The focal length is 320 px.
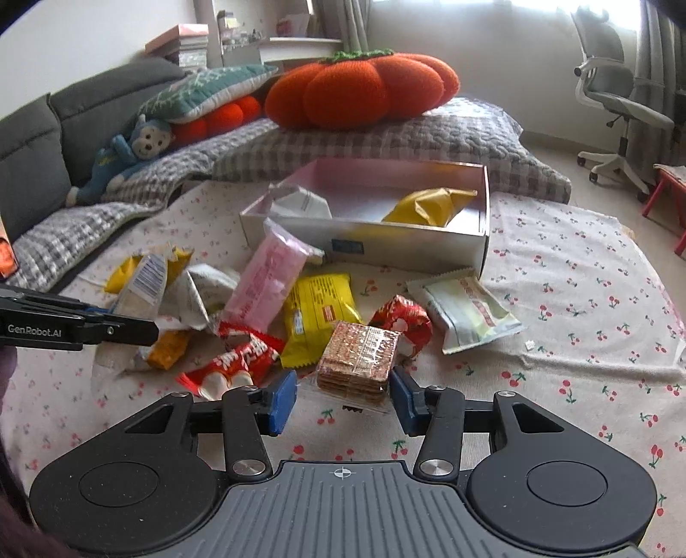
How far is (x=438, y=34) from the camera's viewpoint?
5.051 ft

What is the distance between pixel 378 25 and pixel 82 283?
2337mm

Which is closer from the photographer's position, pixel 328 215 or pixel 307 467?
pixel 307 467

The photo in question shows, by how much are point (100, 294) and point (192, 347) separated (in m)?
0.232

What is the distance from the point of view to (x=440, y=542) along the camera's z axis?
0.037 meters

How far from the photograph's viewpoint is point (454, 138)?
433 mm

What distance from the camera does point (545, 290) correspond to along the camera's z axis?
0.812 feet

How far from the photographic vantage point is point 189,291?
230 mm

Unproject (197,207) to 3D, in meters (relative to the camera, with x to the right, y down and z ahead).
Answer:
(-0.262, -0.159, 0.515)

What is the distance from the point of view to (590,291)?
23.8 centimetres

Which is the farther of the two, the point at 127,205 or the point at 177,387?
the point at 127,205

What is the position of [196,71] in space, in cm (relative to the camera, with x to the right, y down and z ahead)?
(-57.9, -88.2, 92.9)

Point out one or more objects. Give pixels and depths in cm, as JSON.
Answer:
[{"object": "cherry cloth", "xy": [579, 326], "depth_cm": 21.1}, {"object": "box", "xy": [412, 251], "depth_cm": 27.8}, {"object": "brown cracker pack", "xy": [358, 359], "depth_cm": 13.7}]

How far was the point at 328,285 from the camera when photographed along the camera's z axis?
0.825ft

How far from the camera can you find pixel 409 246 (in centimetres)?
27.6

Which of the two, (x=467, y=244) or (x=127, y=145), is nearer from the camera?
(x=467, y=244)

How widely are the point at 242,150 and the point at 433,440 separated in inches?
24.08

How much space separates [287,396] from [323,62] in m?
0.625
